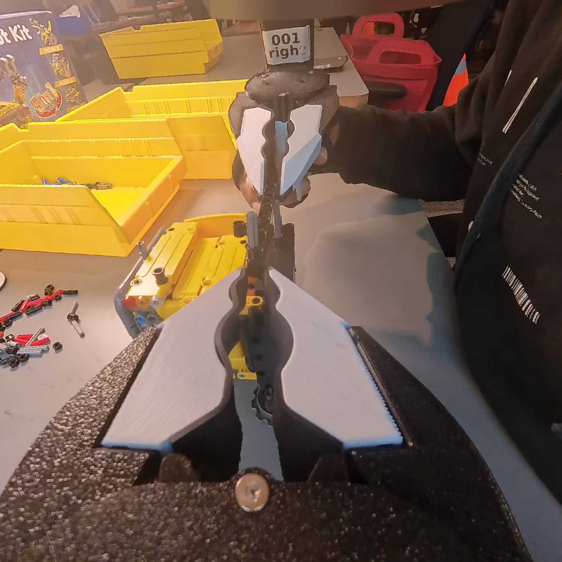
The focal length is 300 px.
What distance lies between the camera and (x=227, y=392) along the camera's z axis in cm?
7.2

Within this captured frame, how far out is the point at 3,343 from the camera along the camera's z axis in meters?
0.27

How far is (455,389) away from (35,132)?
67.6cm

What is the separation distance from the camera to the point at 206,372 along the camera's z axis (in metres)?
0.08

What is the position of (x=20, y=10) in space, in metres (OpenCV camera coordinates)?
(-0.445, -0.458, 0.514)

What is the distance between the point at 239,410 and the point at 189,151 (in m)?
0.42

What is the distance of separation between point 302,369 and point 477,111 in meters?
0.39

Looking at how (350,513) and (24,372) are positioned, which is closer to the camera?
(350,513)

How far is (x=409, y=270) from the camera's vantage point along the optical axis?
0.34m

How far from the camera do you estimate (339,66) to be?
2.559 ft

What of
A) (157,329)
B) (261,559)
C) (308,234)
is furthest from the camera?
(308,234)

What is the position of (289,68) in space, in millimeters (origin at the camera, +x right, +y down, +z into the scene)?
(6, -194, 292)

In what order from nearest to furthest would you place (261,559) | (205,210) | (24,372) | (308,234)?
(261,559)
(24,372)
(308,234)
(205,210)

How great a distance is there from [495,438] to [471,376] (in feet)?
0.16

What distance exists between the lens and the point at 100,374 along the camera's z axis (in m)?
0.07

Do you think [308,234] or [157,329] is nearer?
[157,329]

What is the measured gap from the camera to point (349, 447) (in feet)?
0.20

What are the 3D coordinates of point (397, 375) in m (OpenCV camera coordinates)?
(0.031, 0.025, 0.081)

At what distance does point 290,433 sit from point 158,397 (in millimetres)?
33

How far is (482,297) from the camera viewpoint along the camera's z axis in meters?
0.26

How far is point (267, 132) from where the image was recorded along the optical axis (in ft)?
0.83

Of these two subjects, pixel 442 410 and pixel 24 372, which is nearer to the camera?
pixel 442 410

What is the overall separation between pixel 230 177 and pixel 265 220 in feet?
1.28
